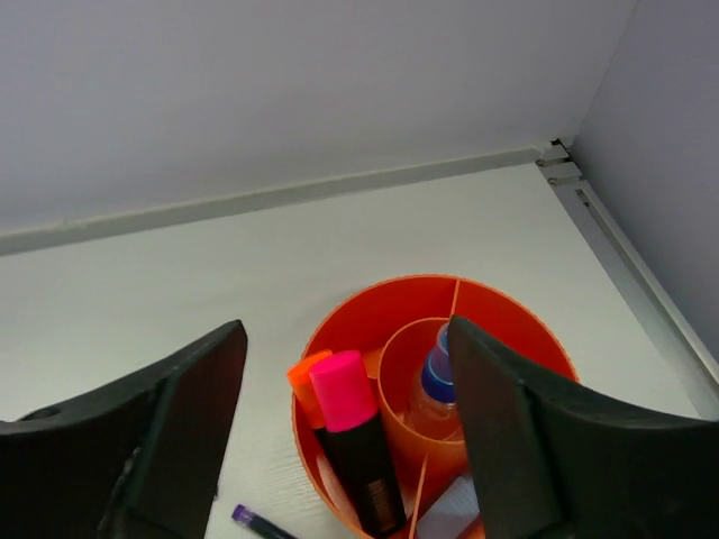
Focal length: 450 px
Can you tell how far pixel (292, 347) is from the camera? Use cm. ~34.0 cm.
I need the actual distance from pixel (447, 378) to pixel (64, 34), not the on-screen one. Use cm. ~34.8 cm.
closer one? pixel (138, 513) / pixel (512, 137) Pixel (138, 513).
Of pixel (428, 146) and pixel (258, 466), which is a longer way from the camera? Pixel (428, 146).
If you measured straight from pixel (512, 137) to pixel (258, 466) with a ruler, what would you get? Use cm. ~40.2 cm.
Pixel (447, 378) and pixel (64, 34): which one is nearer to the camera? Pixel (447, 378).
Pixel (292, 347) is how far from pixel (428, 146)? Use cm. ~25.4 cm.
